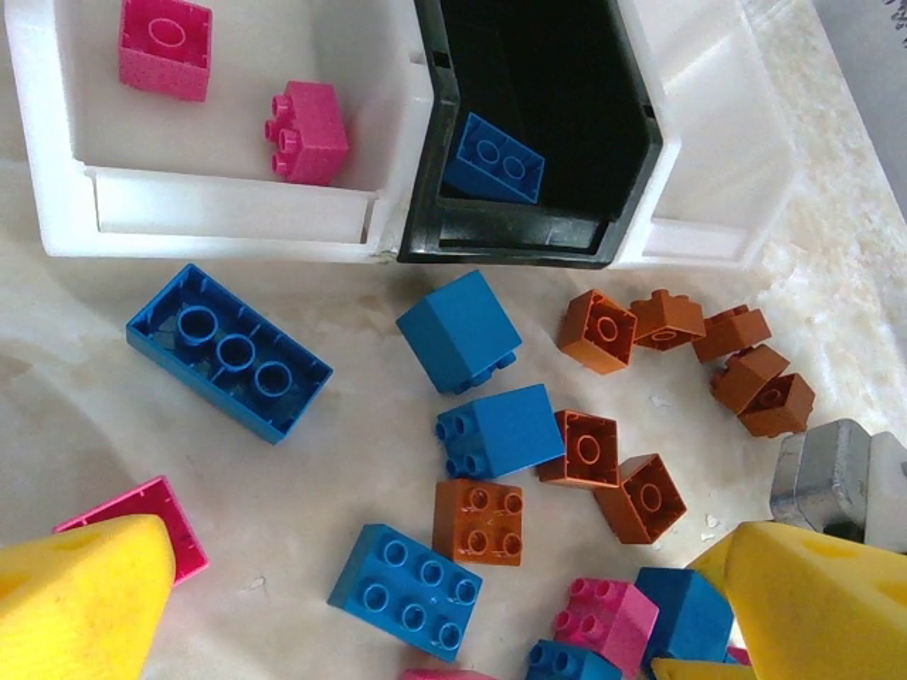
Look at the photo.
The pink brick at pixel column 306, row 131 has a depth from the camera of 222 millimeters.
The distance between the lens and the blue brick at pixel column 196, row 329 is 196 millimeters.
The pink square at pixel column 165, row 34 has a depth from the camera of 218 millimeters.
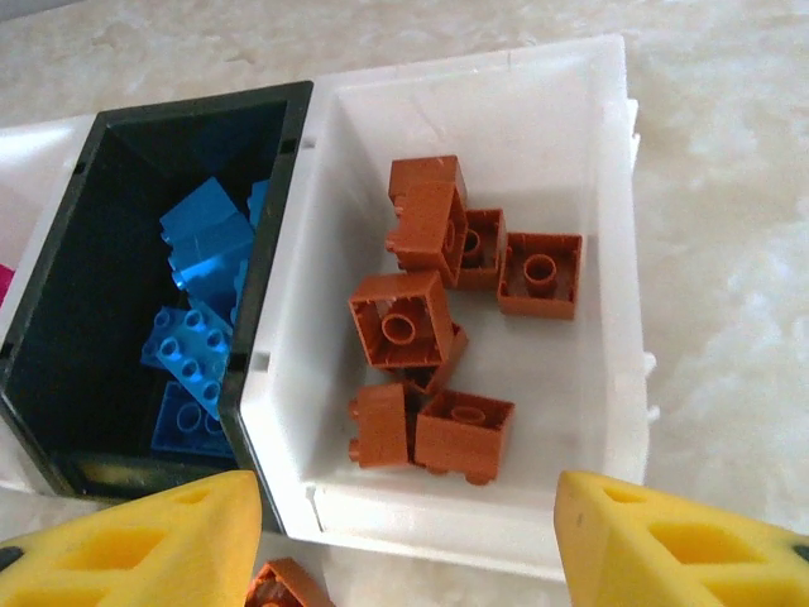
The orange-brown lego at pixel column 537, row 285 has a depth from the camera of 204 millimeters.
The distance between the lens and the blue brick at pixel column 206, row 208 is 261 millimeters.
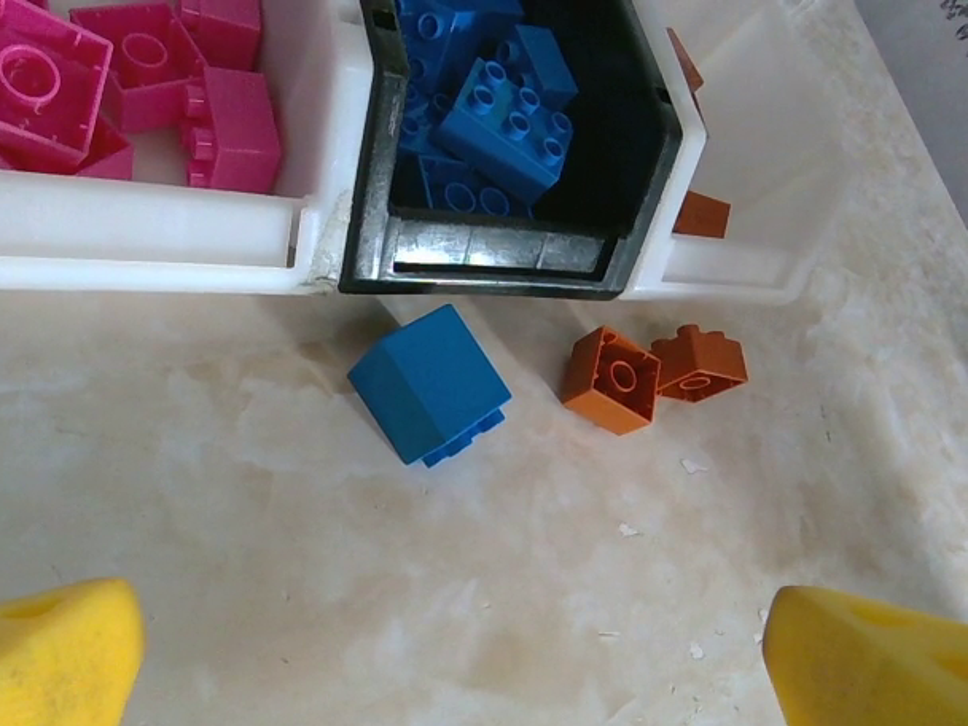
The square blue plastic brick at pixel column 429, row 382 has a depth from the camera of 196 millimeters.
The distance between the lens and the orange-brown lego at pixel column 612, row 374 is 248 millimeters.
